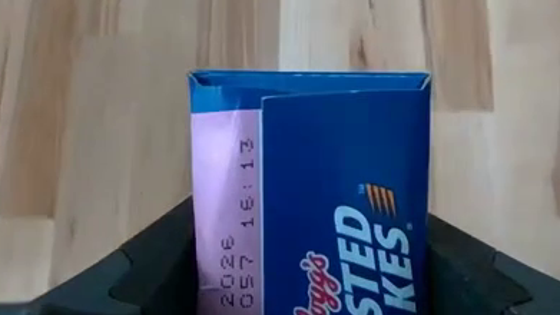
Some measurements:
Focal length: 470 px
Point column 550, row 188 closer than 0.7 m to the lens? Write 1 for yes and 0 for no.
1
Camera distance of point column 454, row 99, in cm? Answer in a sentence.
The camera is separated from point column 454, row 99 by 28.9 cm.
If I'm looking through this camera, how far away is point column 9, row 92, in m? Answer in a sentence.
Point column 9, row 92 has a depth from the camera of 0.286 m.
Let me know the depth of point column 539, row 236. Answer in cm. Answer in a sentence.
In camera coordinates, point column 539, row 236 has a depth of 27.8 cm.
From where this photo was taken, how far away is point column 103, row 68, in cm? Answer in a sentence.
Along the camera's viewing axis, point column 103, row 68 is 28.9 cm out.
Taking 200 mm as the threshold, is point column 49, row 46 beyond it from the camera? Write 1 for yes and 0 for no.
1
